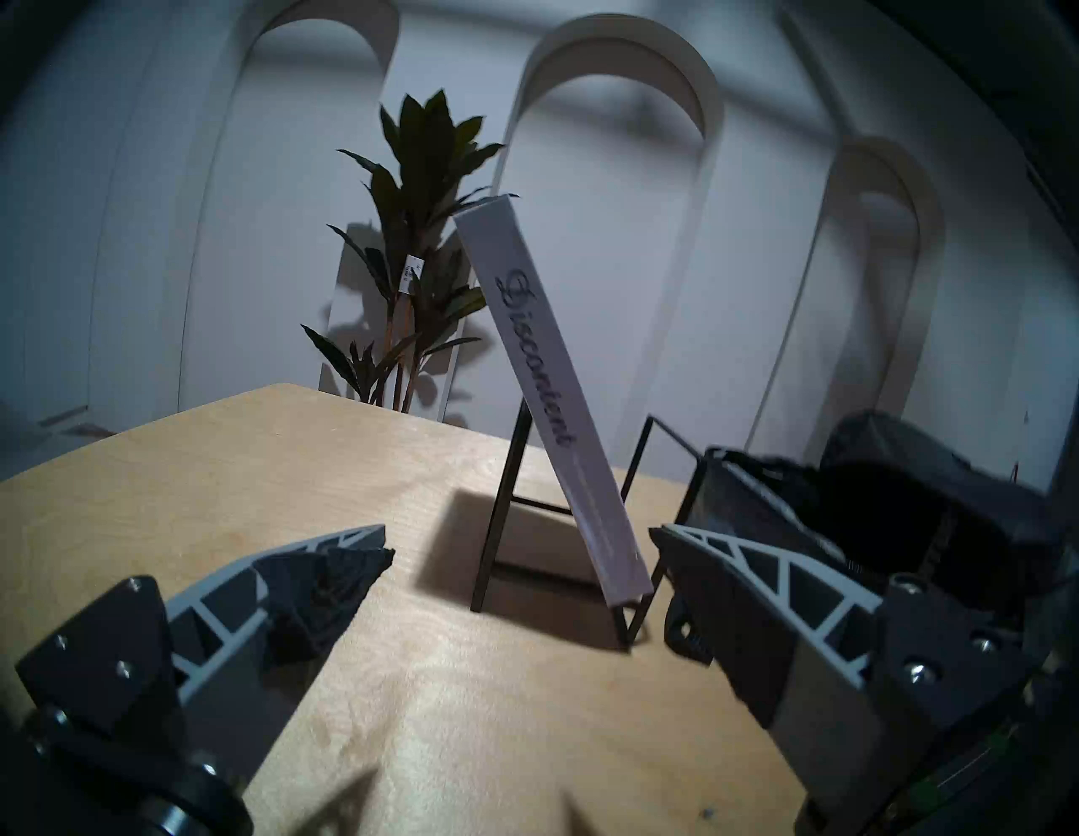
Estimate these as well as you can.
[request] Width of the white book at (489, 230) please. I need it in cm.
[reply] Close to 3.0 cm.
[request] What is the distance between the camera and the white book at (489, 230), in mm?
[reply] Its depth is about 197 mm.
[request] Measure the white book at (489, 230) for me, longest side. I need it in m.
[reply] Best guess, 0.235 m.
